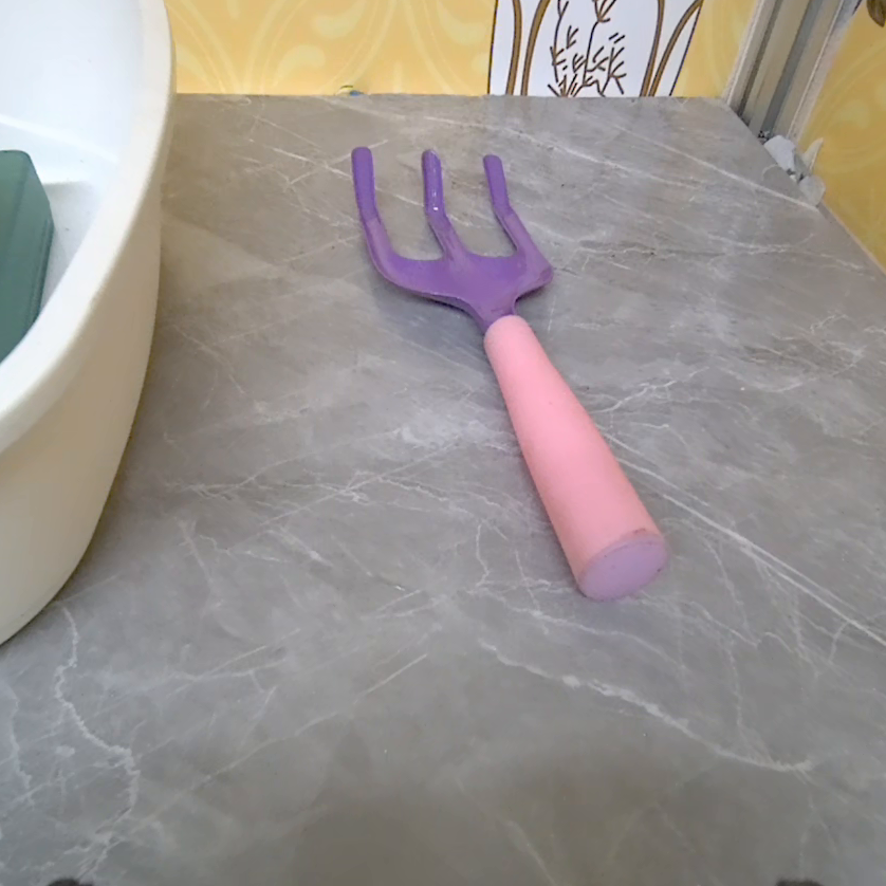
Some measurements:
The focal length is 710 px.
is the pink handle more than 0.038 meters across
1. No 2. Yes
1
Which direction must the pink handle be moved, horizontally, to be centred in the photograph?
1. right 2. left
2
